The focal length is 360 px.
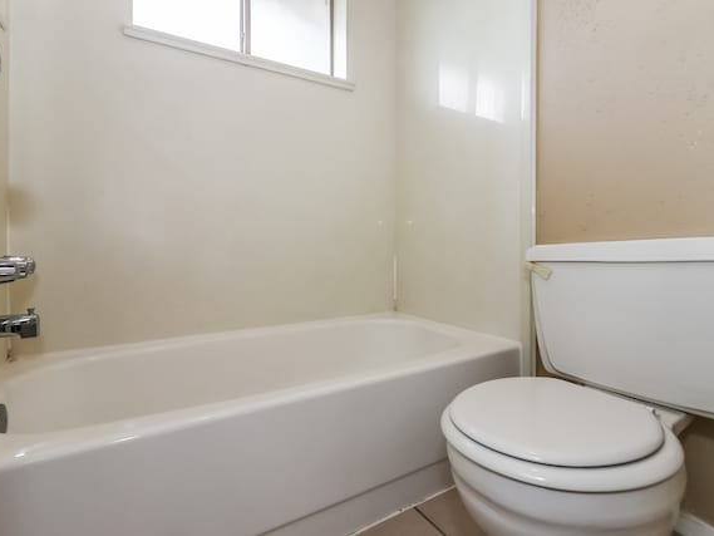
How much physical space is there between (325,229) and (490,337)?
32.6 inches

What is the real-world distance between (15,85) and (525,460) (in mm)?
1654

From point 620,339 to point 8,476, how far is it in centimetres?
125

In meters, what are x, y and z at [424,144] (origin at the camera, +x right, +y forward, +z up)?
(0.31, 1.63, 0.56)

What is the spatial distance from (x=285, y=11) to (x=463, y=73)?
0.90 metres

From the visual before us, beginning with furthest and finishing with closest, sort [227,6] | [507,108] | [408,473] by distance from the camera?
1. [227,6]
2. [507,108]
3. [408,473]

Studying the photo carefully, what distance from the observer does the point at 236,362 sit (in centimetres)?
137

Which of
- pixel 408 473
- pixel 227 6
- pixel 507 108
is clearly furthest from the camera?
pixel 227 6

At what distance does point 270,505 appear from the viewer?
32.1 inches

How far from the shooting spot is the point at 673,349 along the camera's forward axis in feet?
2.57

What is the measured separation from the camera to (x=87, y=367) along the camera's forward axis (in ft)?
3.74

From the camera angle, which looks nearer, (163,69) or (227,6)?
(163,69)

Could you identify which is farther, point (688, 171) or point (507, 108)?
point (507, 108)

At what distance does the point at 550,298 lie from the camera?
3.37 ft

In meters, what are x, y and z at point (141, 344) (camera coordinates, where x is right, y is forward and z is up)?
(-0.75, 1.28, -0.27)

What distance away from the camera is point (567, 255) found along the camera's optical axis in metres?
0.98

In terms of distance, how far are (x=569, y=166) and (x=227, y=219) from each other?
3.96 ft

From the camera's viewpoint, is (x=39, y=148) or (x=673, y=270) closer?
(x=673, y=270)

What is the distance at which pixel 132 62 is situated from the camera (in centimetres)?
124

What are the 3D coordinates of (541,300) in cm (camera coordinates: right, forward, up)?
(55, 105, -10)

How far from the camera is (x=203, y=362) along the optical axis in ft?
4.30

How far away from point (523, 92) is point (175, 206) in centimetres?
128

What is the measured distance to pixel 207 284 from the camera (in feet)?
4.57
